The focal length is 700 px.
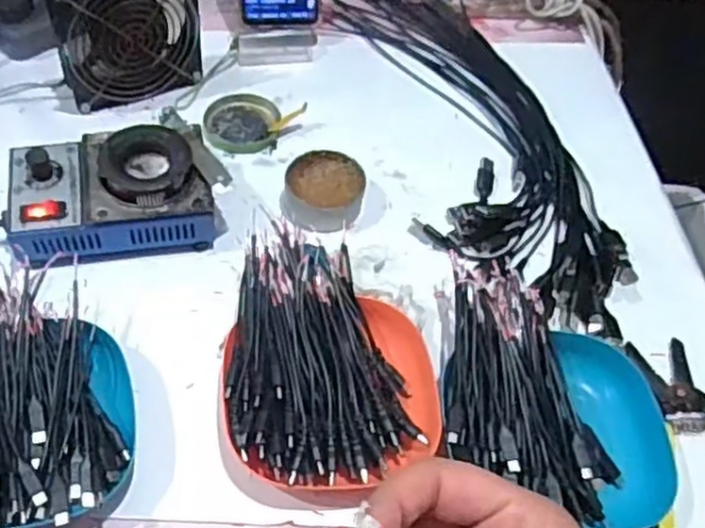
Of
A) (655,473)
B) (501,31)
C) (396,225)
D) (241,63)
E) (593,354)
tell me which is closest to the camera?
(655,473)

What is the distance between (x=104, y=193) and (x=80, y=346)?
12.6cm

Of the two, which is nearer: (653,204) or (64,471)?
(64,471)

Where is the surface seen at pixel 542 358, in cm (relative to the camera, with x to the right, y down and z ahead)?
(12.2, 6.5, 47.9)

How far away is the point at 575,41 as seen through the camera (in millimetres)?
755

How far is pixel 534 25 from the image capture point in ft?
2.47

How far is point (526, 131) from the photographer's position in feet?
2.13

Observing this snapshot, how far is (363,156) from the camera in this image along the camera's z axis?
625 millimetres

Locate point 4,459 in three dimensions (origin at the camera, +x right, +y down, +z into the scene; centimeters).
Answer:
(-20.4, 11.5, 38.1)

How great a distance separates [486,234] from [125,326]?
0.931 feet

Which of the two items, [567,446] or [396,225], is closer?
[567,446]

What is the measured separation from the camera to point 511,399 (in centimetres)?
45.4

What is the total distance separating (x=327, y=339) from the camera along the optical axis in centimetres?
46.7

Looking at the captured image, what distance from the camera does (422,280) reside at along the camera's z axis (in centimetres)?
55.2

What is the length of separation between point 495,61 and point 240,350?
40.9 centimetres

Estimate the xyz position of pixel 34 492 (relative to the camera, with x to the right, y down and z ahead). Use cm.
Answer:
(-18.3, 13.2, 37.5)

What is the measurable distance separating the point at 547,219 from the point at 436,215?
0.09m

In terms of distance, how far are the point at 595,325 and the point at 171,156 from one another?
334mm

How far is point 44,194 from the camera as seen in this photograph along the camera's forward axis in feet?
1.68

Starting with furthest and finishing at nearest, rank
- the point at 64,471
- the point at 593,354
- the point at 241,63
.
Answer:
the point at 241,63, the point at 593,354, the point at 64,471

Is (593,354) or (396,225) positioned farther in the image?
(396,225)

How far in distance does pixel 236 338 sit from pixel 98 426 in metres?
0.10

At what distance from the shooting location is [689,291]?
1.866 ft
